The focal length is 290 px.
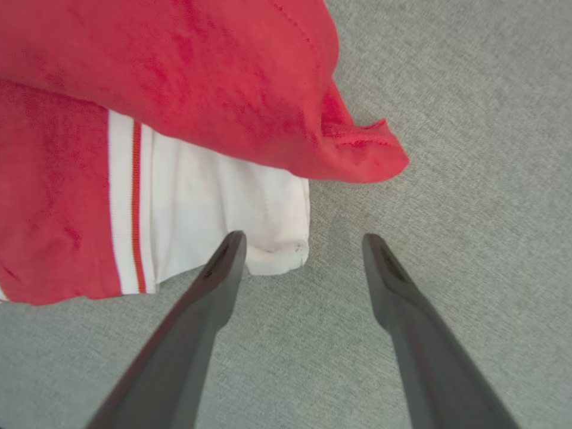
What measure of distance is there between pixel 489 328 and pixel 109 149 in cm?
20.1

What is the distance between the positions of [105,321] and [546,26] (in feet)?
0.838

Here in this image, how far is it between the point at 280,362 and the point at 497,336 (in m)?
0.115

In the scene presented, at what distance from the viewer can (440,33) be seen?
0.126m

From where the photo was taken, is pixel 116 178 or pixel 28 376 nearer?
pixel 116 178

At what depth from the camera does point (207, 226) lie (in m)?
0.136

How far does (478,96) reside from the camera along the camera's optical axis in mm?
130

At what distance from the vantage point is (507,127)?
133 mm

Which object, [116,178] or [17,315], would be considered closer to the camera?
[116,178]

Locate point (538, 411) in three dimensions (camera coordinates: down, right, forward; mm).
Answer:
(115, 147, 161)

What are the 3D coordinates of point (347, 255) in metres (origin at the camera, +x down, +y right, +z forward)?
(0.020, 0.029, 0.140)

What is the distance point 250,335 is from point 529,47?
0.190 m

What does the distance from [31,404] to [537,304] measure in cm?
27.9

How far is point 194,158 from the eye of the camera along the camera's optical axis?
130 mm

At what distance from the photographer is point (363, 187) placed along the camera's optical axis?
0.441 ft

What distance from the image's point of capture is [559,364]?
155 millimetres

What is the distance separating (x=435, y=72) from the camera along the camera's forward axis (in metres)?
0.128

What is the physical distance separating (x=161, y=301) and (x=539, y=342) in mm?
201

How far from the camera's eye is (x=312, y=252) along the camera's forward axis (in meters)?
0.139

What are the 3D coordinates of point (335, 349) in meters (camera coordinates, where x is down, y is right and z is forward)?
(0.069, 0.025, 0.149)
